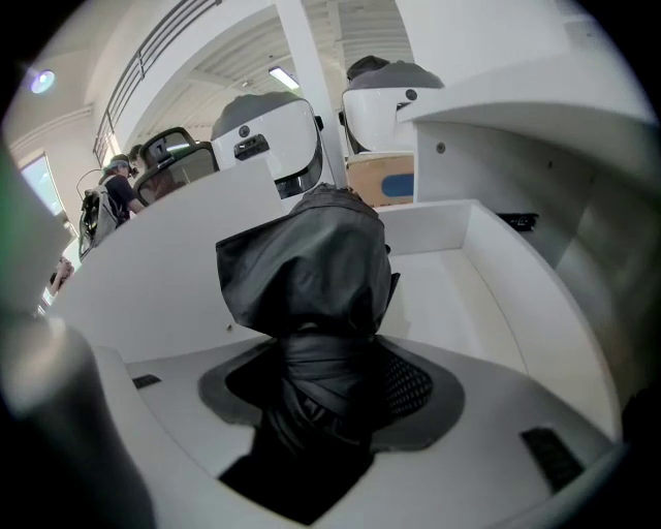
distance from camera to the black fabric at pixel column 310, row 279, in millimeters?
Somewhere near 85 mm.
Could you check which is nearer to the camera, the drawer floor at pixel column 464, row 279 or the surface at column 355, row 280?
I'd say the surface at column 355, row 280.
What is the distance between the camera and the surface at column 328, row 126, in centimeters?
I'd say 94.1 cm.
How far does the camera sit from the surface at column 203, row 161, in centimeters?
Looks like 60.3 cm.
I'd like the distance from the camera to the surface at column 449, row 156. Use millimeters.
Close to 157 mm.
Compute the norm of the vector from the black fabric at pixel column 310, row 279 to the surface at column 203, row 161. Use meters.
Just about 1.006 m.
